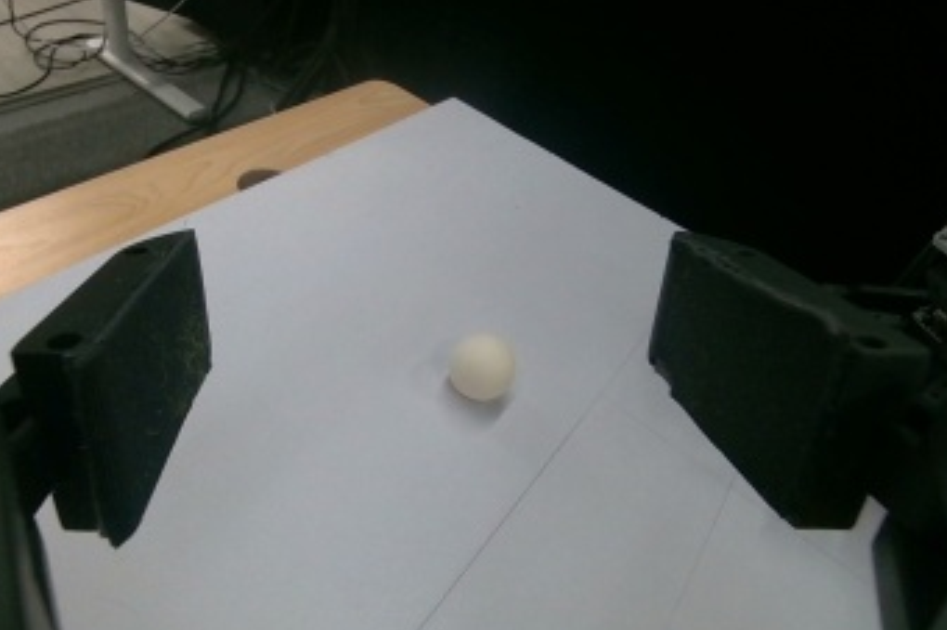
### Determine whether the small white ball at x=483, y=366 is narrower than 20 mm.
Nope

